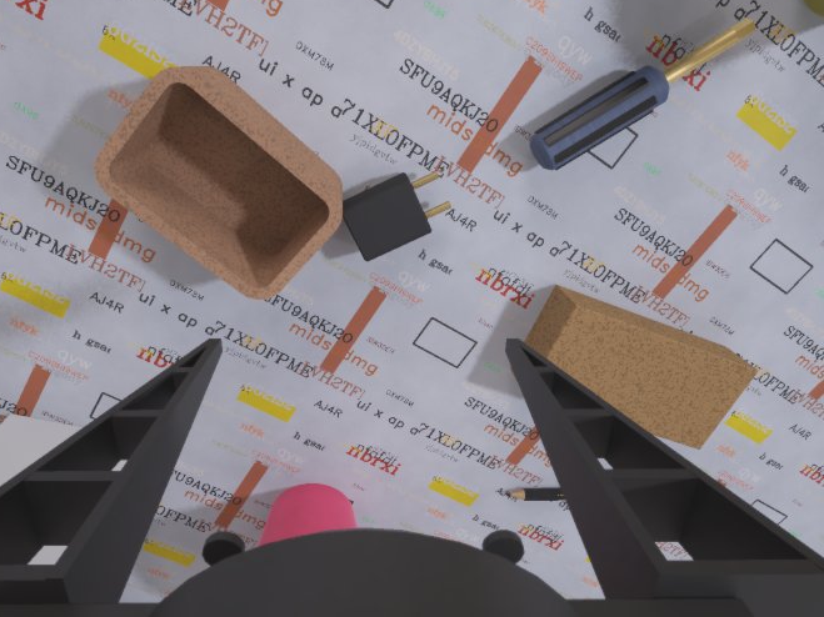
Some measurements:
Prompt: Is the bin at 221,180 on the gripper's line, within 4 cm? (yes/no)
Response: no

Prompt: Left or right of the gripper: the plug? Tell me briefly.
Response: Right, I think.

Prompt: How far am I from the surface at 185,143, measured at the fingertips? Tell me briefly.
Response: Approximately 19.5 cm.

Prompt: Can you tell which is nearer the fingertips, the box at 642,365 or the screwdriver? Tell me briefly.
Response: The screwdriver is closer.

Prompt: lateral/vertical alignment correction for the surface at 339,13
Reply in plain English.
Response: 1.3 cm to the left and 10.1 cm up, then it's aligned.

Prompt: How should the TCP move, along its own three axes, to reach the surface at 3,471? Reply in plain English.
Response: Estimate: 21.4 cm to the left, 14.6 cm down and 11.4 cm forward.

